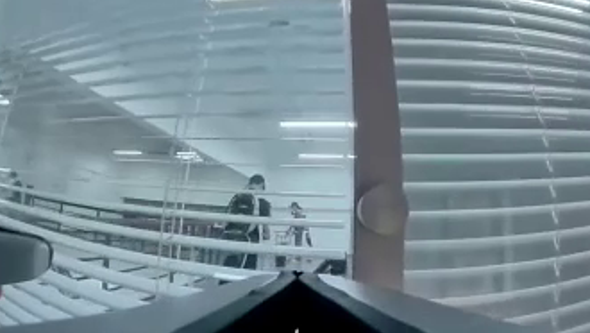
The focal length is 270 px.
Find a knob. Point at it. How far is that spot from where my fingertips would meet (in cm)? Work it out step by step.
Where the fingertips would meet: at (276, 264), depth ≈ 10.7 cm
Knob: at (381, 208), depth ≈ 17.4 cm
Ahead = object depth - fingertip depth = 17.4 - 10.7 = 6.7 cm
Right of the fingertips ≈ 6.7 cm
Down from the fingertips ≈ -0.5 cm
Distance = √(ahead² + right² + down²) = √(6.7² + 6.7² + (-0.5)²) = 9.5 cm
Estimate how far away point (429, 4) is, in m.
0.220
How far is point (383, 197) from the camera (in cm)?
17.6
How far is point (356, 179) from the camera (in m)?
0.185
